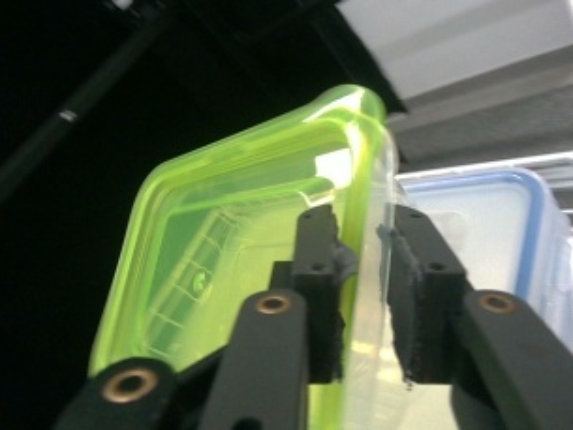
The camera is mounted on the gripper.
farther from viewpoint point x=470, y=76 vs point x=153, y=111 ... Point x=470, y=76.
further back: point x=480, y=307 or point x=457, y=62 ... Point x=457, y=62.
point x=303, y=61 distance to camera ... 1.3m.
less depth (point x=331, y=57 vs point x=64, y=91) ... Point x=64, y=91.
